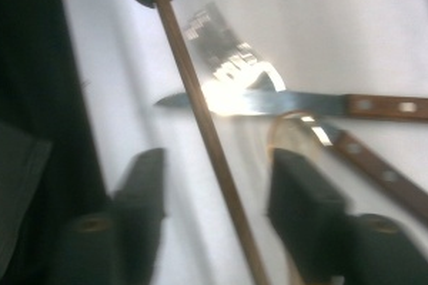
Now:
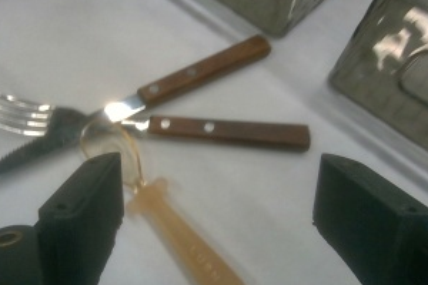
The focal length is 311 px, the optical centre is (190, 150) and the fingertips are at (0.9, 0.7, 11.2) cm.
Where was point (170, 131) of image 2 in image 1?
[351, 156]
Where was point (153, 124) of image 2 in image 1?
[341, 141]
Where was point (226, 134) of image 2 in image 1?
[398, 192]
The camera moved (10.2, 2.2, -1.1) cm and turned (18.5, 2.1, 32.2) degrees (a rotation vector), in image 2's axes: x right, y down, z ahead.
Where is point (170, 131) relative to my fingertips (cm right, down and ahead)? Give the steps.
Same point in image 1: (351, 156)
Lens distortion: small
With the camera's turn undone = (351, 156) rotated by (-18.5, -2.1, -32.2) degrees = (345, 168)
Disparity in x = 345 - 170 = 175 px
Pixels from centre = 345 - 190 = 155 px
Depth = (focal length * move right - pixels from centre * move ahead) / disparity = (311 * 10.2 - 155 * (-1.1)) / 175 = (3172.2 - (-170.5)) / 175 = 3342.7 / 175 = 19.1 cm
Right of the camera = (x - centre x) * depth / focal length = (170 - 190) * 19.1 / 311 = -1.2 cm
Down from the camera = (y - centre y) * depth / focal length = (131 - 150) * 19.1 / 311 = -1.2 cm
From the fingertips = (right, down, depth) - fingertips = (-1.2, -1.2, 19.1) - (0.9, 0.7, 11.2) = (-2.1, -1.9, 7.9) cm
If I closed now, would that point be between the fingertips? no
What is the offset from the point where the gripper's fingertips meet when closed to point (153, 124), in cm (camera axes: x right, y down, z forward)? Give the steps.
Same point in image 1: (341, 141)
Lens distortion: small
With the camera's turn undone = (341, 141) rotated by (-18.5, -2.1, -32.2) degrees = (327, 161)
Disparity in x = 327 - 153 = 174 px
Pixels from centre = 327 - 190 = 137 px
Depth = (focal length * move right - pixels from centre * move ahead) / disparity = (311 * 10.2 - 137 * (-1.1)) / 174 = (3172.2 - (-150.7)) / 174 = 3322.9 / 174 = 19.1 cm
Right of the camera = (x - centre x) * depth / focal length = (153 - 190) * 19.1 / 311 = -2.3 cm
Down from the camera = (y - centre y) * depth / focal length = (124 - 150) * 19.1 / 311 = -1.6 cm
From the fingertips = (right, down, depth) - fingertips = (-2.3, -1.6, 19.1) - (0.9, 0.7, 11.2) = (-3.2, -2.3, 7.9) cm
If I closed now, would that point be between the fingertips? no
